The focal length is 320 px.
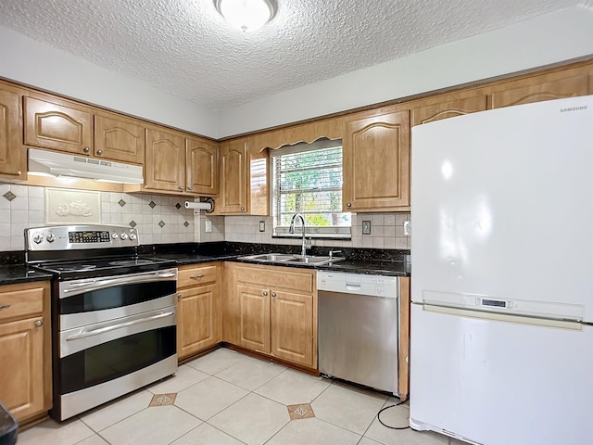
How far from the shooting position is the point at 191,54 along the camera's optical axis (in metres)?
2.18

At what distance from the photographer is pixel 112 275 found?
206cm

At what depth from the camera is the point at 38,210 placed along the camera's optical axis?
2.34 metres

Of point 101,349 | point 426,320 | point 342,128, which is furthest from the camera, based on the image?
point 342,128

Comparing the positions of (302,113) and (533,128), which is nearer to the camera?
(533,128)

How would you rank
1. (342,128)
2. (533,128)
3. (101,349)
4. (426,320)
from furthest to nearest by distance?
(342,128) > (101,349) > (426,320) > (533,128)

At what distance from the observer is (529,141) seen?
144 centimetres

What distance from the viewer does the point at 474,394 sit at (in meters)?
1.56

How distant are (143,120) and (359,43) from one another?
1.86m

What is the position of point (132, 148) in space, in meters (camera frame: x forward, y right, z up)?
(2.62, -1.36, 0.61)

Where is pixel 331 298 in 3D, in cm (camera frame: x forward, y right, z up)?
(229, 25, -55)

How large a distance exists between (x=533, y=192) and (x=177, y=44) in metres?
2.21

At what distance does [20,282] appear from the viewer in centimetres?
175

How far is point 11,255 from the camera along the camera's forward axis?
2211 mm

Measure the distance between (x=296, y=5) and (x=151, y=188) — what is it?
73.0 inches

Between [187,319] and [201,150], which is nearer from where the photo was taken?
[187,319]

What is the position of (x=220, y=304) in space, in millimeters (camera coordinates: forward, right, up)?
(2949, -706, -767)

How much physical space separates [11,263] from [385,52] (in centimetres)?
299

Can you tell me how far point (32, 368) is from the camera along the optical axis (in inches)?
71.2

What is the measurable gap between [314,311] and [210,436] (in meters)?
1.02

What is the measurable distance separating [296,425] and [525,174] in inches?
71.1

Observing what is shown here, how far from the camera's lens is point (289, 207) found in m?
3.27

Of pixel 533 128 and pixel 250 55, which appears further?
pixel 250 55
